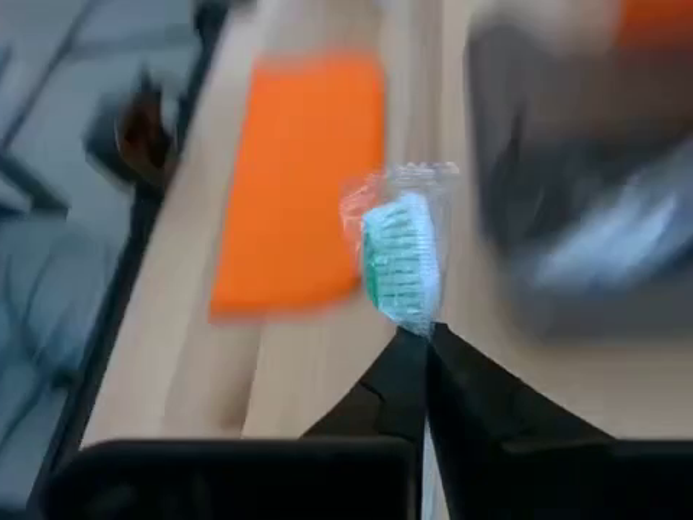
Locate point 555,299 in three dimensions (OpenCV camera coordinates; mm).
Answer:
(97, 19, 211)

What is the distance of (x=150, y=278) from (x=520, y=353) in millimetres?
213

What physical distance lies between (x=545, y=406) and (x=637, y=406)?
152 mm

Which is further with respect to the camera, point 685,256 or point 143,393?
point 143,393

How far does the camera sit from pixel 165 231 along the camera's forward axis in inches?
11.87

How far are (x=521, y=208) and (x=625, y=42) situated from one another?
11.9 centimetres

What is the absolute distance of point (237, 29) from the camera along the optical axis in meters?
0.394

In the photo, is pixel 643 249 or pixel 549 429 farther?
pixel 643 249

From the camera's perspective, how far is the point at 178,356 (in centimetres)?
25.3

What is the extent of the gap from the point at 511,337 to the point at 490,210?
0.221 ft

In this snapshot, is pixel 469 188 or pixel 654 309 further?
pixel 469 188

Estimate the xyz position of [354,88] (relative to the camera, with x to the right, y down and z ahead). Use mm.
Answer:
(6, -116, 316)

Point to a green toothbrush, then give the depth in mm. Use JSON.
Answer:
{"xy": [399, 254], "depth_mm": 104}

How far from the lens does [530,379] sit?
198 millimetres

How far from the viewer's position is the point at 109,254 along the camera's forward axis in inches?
13.37

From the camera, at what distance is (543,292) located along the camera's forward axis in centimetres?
21.3

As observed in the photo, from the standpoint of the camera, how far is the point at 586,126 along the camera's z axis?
0.811 ft

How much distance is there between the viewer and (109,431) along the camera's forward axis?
0.242 m
